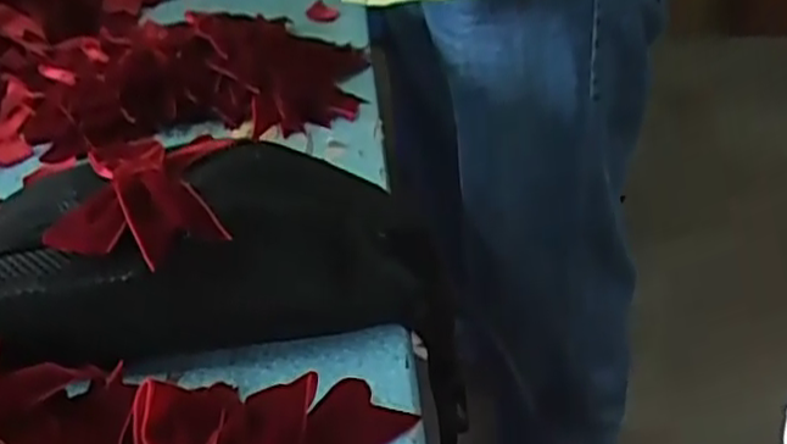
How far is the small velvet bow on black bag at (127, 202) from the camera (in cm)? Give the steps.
Endpoints: (42, 236), (231, 236)
Actual span ≈ 9.9 cm
Apparent span = 231 - 42 = 189 px
Focal length ≈ 820 px
Distance from the camera = focal length * actual span / apparent span = 820 * 9.9 / 189 = 43.0 cm
